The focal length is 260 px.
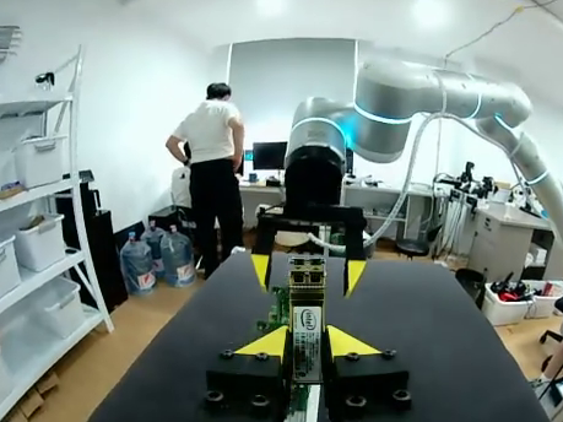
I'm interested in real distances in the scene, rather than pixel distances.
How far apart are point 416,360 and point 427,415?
4.80 inches

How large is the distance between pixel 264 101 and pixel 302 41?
947 millimetres

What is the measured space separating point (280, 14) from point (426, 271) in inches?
109.46

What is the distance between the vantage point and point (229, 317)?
1.614 feet

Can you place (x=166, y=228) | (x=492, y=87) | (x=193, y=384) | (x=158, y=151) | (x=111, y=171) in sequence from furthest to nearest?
(x=158, y=151), (x=166, y=228), (x=111, y=171), (x=492, y=87), (x=193, y=384)

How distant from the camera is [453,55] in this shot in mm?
2294

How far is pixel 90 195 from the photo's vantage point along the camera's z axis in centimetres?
151.4

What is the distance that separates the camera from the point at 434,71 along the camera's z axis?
327 millimetres

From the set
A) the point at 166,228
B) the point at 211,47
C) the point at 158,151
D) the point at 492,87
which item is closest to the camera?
the point at 492,87

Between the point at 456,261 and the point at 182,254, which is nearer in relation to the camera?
the point at 182,254

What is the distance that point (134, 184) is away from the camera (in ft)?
7.29

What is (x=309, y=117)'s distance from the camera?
41.9 cm

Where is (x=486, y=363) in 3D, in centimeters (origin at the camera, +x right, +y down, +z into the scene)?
(35.9, 26.6, 28.7)

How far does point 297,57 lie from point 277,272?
3020mm

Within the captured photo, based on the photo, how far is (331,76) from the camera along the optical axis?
9.179 feet

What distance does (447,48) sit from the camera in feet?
7.19

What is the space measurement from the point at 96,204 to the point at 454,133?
3731mm

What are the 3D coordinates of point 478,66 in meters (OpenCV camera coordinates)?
(2.443, -1.949, 2.198)

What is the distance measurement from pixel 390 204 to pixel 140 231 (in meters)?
2.74

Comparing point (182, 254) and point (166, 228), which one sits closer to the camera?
point (182, 254)

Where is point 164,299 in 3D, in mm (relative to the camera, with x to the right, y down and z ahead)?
(-911, 659, 1759)

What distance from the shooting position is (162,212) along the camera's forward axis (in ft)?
7.91

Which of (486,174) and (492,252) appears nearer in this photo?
(492,252)
